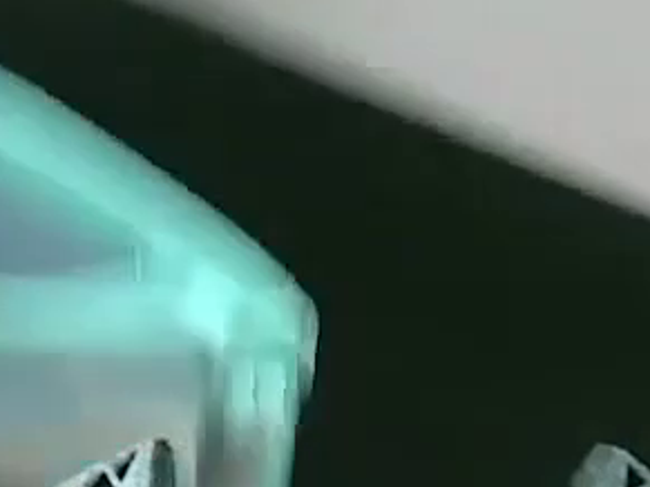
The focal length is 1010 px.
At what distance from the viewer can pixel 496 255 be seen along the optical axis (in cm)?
48.4

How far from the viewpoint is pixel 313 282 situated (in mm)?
465

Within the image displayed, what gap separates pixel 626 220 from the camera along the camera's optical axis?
1.650 feet

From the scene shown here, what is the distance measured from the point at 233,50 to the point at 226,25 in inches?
1.44

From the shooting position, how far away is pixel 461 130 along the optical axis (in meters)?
0.508

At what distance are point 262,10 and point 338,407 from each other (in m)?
0.196

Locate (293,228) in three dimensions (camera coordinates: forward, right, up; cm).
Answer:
(48.3, -1.5, 0.7)

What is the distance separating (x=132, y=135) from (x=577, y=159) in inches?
8.49

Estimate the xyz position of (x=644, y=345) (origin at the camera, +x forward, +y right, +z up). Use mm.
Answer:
(462, 139, -45)

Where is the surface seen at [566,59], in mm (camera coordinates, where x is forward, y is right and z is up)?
(455, 102, 78)

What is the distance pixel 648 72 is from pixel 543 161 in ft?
0.234

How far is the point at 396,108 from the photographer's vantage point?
0.511m

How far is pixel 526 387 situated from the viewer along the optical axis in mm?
442

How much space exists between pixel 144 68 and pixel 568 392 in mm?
272

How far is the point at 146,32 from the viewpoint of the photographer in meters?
0.555

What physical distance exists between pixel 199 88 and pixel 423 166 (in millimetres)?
124

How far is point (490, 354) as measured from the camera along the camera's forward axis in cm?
45.0

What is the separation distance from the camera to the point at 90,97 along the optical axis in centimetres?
52.4
